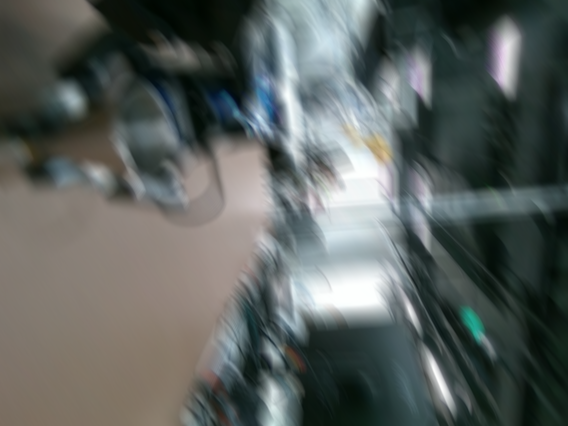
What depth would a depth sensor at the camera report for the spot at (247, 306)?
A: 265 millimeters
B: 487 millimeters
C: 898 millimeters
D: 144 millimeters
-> C: 898 millimeters
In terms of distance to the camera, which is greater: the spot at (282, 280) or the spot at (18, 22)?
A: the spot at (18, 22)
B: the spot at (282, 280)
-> B: the spot at (282, 280)
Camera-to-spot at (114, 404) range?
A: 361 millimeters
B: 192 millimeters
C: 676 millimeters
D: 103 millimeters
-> A: 361 millimeters
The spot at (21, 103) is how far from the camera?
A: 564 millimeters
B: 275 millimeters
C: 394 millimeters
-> B: 275 millimeters
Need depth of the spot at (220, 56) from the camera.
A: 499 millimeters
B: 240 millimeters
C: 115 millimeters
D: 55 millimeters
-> C: 115 millimeters
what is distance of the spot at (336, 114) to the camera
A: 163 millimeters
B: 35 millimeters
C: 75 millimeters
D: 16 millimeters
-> A: 163 millimeters
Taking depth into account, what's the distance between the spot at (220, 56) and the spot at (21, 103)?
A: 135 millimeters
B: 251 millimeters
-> B: 251 millimeters
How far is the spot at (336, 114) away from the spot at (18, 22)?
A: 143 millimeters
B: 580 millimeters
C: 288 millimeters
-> C: 288 millimeters
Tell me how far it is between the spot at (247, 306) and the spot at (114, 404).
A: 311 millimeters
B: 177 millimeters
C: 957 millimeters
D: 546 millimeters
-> D: 546 millimeters
